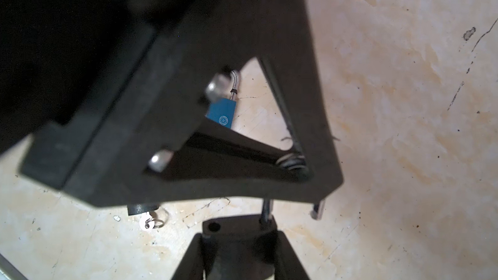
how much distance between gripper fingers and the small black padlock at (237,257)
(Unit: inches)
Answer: 0.5
